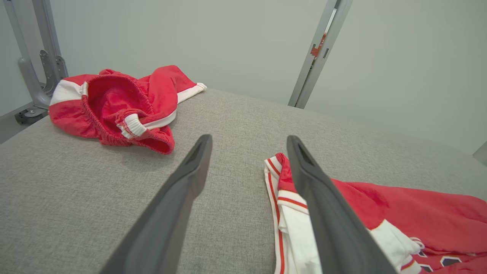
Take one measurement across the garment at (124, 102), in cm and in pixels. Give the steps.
True size ≈ 16.3 cm
Opposite edges: (54, 91), (175, 110)
Size in the image = √((175 - 54)² + (110 - 91)²) = 122 px
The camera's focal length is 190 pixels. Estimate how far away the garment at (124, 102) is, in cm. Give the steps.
Distance from the camera = focal length · true size / size in the image = 190 · 16.3 / 122 = 25.4 cm
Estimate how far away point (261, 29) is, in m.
0.659
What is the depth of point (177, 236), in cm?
6.5
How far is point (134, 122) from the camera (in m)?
0.186
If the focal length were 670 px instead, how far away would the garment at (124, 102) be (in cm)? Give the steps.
Distance from the camera = focal length · true size / size in the image = 670 · 16.3 / 122 = 89.5 cm
